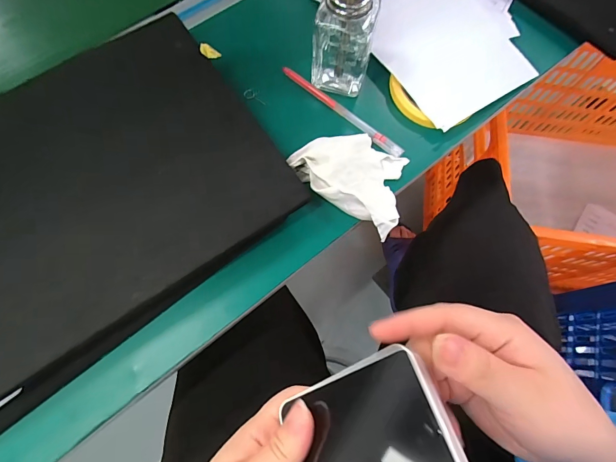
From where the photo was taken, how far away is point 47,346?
255 mm

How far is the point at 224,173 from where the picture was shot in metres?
0.313

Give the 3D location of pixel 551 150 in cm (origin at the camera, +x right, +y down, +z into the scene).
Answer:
(68.3, -22.7, 97.9)

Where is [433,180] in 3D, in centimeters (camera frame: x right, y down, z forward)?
(34.2, -13.8, 95.2)

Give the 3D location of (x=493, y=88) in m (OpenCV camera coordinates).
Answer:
(0.214, -0.164, 0.401)

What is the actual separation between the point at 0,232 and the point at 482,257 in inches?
18.68

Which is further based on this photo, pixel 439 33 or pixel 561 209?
pixel 561 209

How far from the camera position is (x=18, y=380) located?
24.7 centimetres

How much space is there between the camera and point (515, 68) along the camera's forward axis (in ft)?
1.271

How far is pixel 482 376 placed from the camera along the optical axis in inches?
7.05

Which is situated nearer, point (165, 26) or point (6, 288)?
point (6, 288)

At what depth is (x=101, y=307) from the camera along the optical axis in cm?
26.6

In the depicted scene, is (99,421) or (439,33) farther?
(439,33)

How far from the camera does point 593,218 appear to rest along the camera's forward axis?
93.5cm

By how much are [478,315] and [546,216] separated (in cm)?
101.0

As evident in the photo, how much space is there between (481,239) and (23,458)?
0.483 m

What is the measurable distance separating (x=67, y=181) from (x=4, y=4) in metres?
0.412

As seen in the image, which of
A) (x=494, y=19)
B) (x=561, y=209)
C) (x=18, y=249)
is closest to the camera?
(x=18, y=249)

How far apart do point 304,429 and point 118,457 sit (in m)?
0.978

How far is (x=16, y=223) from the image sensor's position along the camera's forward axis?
0.287 meters

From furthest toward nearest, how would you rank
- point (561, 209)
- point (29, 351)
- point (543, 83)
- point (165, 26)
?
1. point (561, 209)
2. point (543, 83)
3. point (165, 26)
4. point (29, 351)

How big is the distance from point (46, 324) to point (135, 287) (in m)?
0.067

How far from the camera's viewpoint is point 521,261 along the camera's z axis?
41.6cm
